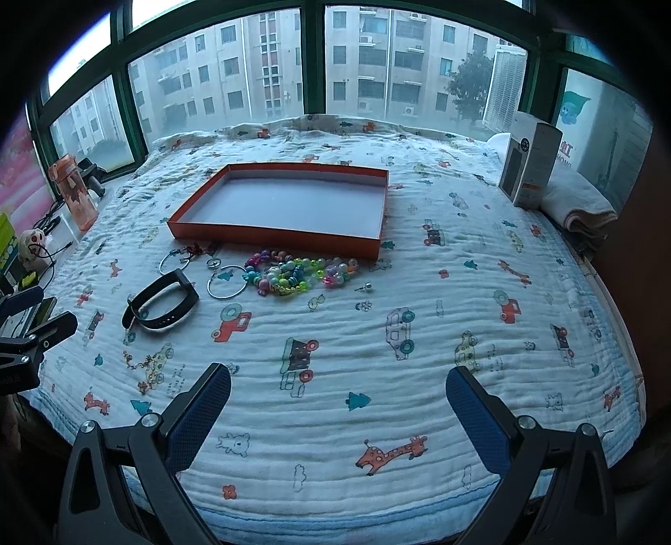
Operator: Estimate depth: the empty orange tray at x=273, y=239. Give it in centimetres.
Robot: ~29.4 cm
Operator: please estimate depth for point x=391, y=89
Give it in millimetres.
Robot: ~514 mm
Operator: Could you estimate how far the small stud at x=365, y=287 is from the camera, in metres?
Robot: ~0.260 m
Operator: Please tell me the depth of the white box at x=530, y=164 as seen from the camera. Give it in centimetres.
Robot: ~31.6 cm
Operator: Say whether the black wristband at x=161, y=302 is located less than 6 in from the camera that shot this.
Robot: no
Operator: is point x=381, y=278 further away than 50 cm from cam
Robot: no
